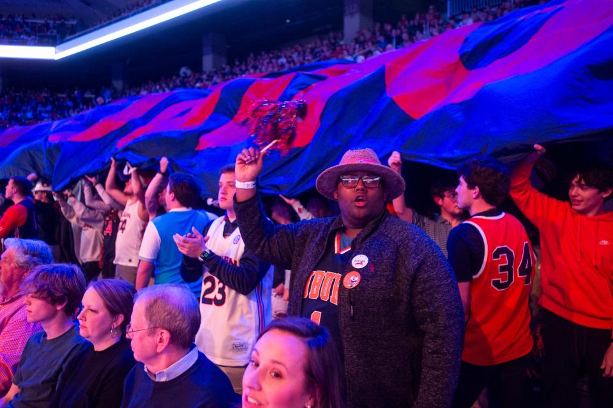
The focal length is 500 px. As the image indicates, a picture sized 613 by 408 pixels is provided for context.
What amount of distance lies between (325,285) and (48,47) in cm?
2310

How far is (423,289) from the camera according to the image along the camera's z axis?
1.73m

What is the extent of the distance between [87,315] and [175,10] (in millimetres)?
16438

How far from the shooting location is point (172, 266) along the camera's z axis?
3.40 meters

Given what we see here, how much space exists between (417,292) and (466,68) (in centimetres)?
222

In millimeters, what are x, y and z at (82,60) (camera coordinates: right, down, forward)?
(-9893, -6333, 22188)

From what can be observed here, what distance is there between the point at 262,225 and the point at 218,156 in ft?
7.71

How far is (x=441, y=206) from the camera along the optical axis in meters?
3.42

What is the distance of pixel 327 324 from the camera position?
1874mm

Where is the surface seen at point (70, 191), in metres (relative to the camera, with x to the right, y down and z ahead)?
(-2.75, -0.15, 5.86)

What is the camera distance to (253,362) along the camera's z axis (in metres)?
1.38

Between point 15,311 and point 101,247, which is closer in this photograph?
point 15,311

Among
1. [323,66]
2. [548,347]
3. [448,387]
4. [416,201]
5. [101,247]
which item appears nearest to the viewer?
[448,387]

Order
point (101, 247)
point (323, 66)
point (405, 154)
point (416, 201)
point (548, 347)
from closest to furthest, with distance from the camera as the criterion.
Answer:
point (548, 347)
point (405, 154)
point (416, 201)
point (323, 66)
point (101, 247)

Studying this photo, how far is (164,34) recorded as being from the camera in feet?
63.0

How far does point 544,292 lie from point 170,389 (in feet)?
6.66

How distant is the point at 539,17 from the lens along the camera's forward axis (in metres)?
3.41

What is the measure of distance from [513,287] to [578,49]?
145 centimetres

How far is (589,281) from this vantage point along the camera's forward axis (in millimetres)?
2529

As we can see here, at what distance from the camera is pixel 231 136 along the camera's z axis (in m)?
4.64

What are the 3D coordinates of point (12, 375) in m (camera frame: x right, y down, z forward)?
(-1.57, 0.92, 2.68)

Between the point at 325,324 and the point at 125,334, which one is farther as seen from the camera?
the point at 125,334

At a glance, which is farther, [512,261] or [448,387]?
[512,261]
